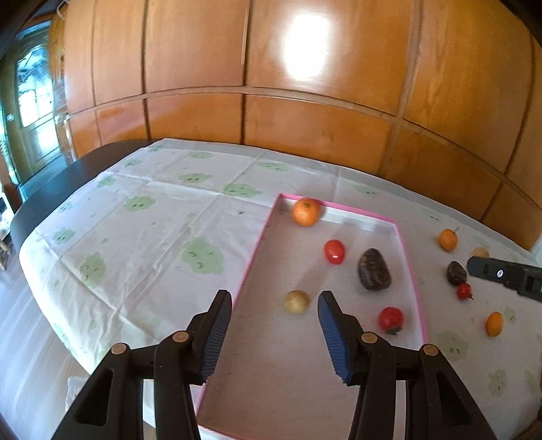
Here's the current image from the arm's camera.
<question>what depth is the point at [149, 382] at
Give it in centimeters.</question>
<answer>12.9 centimeters</answer>
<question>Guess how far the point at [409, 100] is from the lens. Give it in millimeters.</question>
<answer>369 millimeters</answer>
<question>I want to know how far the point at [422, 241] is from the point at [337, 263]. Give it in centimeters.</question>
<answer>20.2 centimeters</answer>
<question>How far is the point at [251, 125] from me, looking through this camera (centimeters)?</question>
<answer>53.9 centimeters</answer>
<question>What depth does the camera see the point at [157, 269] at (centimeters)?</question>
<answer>23.1 centimeters</answer>
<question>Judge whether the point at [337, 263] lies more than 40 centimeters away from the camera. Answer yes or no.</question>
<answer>no</answer>
